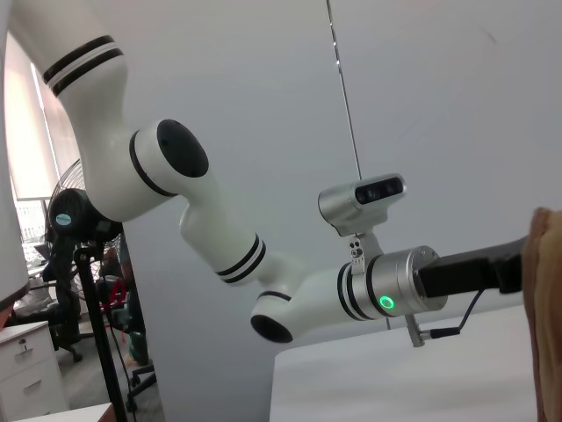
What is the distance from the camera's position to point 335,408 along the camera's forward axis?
23.66 inches

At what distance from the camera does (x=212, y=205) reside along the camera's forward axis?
1.766ft

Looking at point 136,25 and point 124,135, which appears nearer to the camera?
point 124,135

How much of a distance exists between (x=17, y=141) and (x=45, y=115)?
0.266 meters

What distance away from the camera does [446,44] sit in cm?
83.6

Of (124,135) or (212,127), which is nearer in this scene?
(124,135)

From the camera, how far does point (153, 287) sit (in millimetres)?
875

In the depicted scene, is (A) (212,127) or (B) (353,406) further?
(A) (212,127)

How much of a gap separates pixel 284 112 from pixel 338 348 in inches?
14.71

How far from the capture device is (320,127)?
0.846 meters

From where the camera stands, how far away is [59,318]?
10.662 feet

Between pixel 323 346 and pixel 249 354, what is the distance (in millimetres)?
133

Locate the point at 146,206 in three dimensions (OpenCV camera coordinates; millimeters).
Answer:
(-134, -6, 507)

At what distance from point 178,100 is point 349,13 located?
0.983 feet

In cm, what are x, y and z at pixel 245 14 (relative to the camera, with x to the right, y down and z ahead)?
(-6.5, -30.9, 83.6)

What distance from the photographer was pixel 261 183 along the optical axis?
853 mm

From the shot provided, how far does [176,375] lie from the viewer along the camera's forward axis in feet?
2.901
